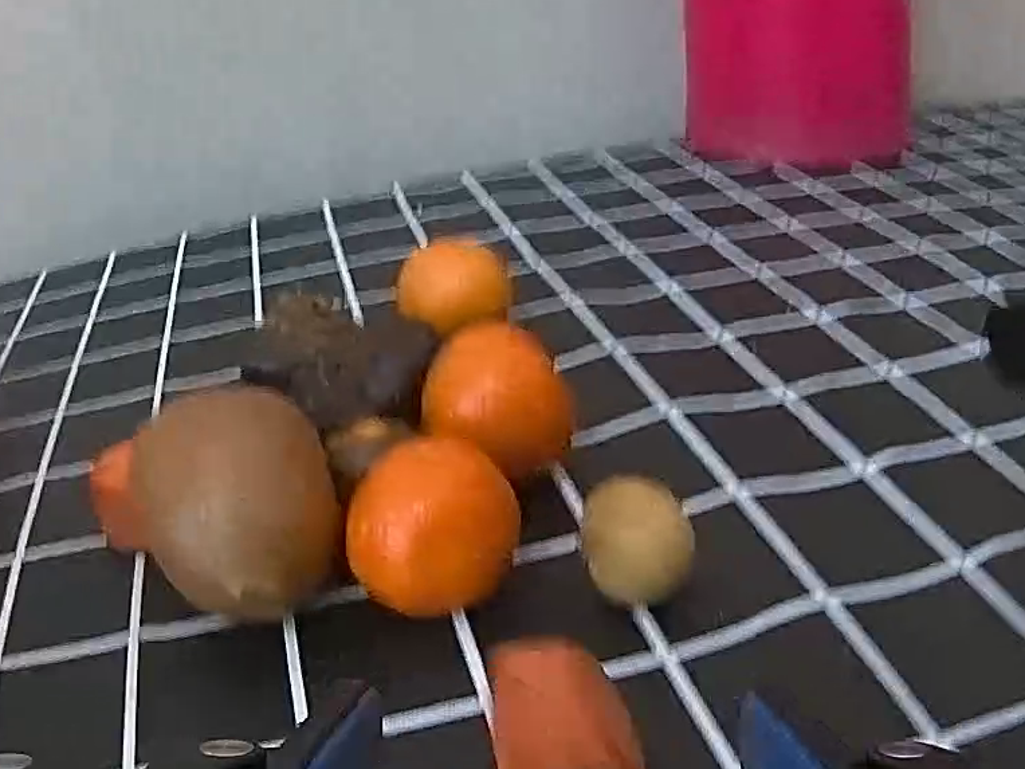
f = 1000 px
**When the kiwi at (235, 501) is dragged toward the photo's centre, which side of it trails, right or left?**
Left.

**Does moving the small yellowish fruit at (637, 538) a short way to the left in the image take it farther from the kiwi at (235, 501)?**
No.

